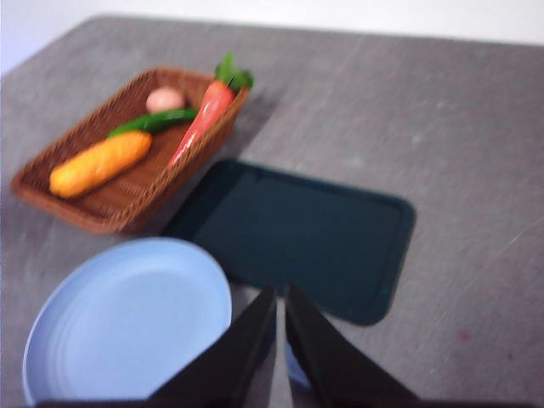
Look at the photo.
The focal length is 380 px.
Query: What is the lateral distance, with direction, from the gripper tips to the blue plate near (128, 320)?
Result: Left by 153 millimetres.
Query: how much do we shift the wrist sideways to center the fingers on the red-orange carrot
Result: Left by 105 millimetres.
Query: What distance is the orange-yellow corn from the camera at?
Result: 499 millimetres.
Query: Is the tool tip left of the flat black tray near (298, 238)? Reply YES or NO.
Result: YES.
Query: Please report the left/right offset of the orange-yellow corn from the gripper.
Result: Left by 232 millimetres.
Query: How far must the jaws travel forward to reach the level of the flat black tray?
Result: 279 millimetres.
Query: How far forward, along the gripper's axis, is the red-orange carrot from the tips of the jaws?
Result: 399 millimetres.
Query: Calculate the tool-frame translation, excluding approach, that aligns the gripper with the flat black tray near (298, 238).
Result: Right by 22 millimetres, down by 119 millimetres.
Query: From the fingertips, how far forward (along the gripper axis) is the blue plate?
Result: 219 millimetres.
